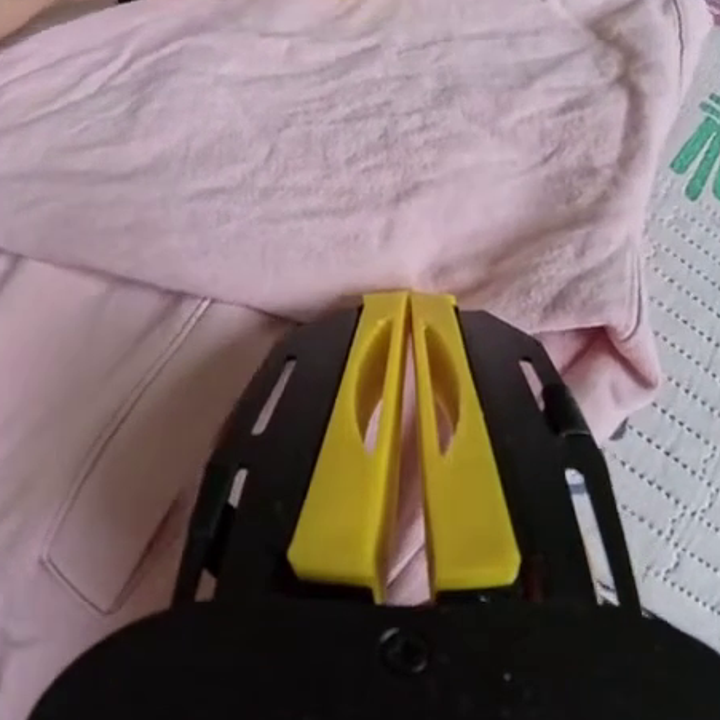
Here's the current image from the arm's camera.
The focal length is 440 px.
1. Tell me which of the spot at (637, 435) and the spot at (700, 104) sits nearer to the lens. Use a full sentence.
Looking at the spot at (637, 435) and the spot at (700, 104), what sits nearer the lens is the spot at (637, 435).
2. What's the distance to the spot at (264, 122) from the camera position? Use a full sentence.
The range from the camera to the spot at (264, 122) is 198 millimetres.
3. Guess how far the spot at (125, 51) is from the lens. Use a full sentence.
Along the camera's viewing axis, the spot at (125, 51) is 217 millimetres out.
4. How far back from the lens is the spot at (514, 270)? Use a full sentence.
The spot at (514, 270) lies at roughly 166 millimetres from the camera.
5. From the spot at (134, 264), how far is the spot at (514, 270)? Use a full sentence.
The estimated distance from the spot at (514, 270) to the spot at (134, 264) is 156 millimetres.
